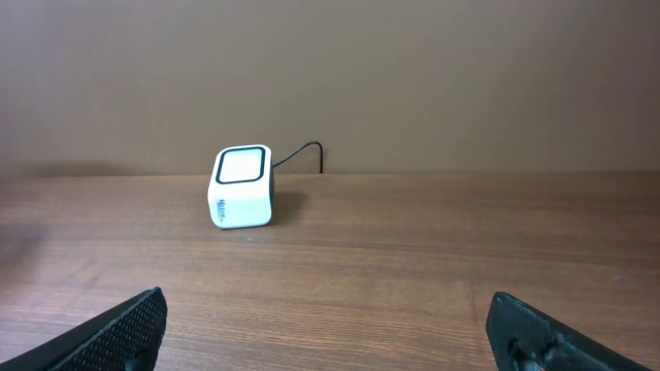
the white rounded-square barcode scanner @ (241, 187)_width = 9.2 cm
depth at the white rounded-square barcode scanner @ (241, 187) = 48.1 cm
